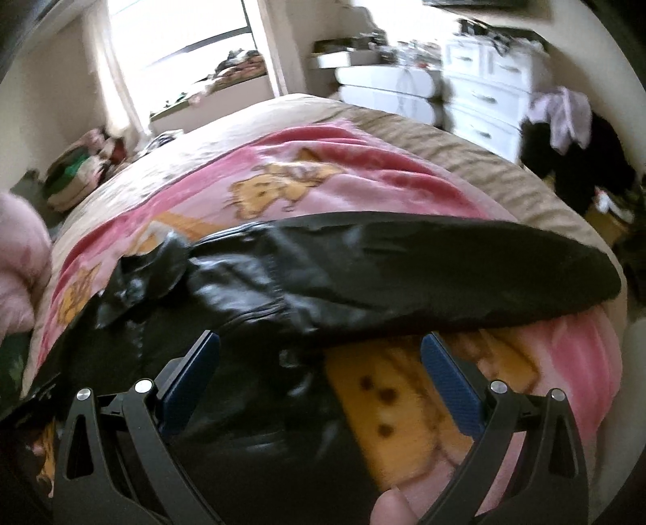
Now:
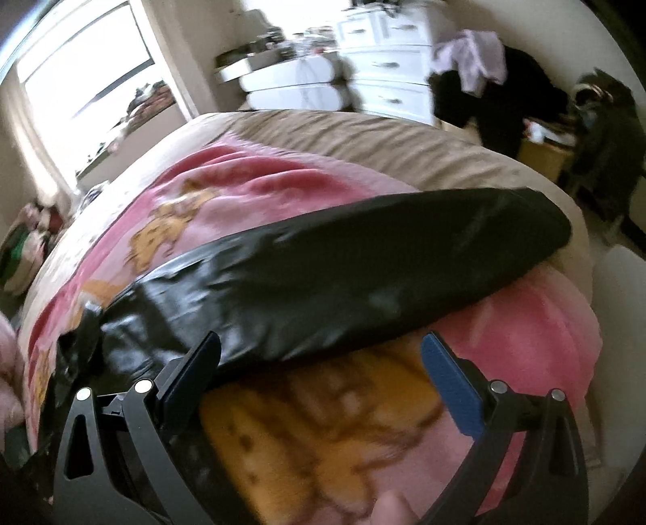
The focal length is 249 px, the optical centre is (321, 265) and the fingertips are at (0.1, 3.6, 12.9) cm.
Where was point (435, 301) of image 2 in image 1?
[537, 308]
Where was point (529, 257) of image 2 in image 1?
[592, 298]
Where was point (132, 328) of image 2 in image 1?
[243, 268]
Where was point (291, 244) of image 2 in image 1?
[439, 236]
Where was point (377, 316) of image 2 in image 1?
[501, 308]
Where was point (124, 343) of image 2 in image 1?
[227, 281]
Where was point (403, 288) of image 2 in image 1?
[518, 294]
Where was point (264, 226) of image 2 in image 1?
[409, 214]
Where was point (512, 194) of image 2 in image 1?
[589, 250]
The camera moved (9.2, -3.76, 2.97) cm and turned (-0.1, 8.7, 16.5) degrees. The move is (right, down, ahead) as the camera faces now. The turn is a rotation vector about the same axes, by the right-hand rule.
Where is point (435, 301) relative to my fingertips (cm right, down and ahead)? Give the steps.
Same point in image 1: (537, 308)
Lens distortion: too large to triangulate
Depth: about 15.0 cm
Right of the camera: about 7.5 cm
Down from the camera: about 2.4 cm
Offset = (right, down, depth) - fingertips = (7.5, 2.4, 15.0) - (0.1, 3.6, 12.9) = (7.4, -1.2, 2.1) cm
Between the fingers? no
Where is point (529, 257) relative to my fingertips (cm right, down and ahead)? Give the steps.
Same point in image 1: (592, 298)
Lens distortion: too large to triangulate
Depth: about 14.9 cm
Right of the camera: about 17.0 cm
Down from the camera: about -0.7 cm
Offset = (right, down, depth) - fingertips = (17.0, -0.7, 14.9) - (0.1, 3.6, 12.9) = (16.9, -4.3, 2.0) cm
Between the fingers? no
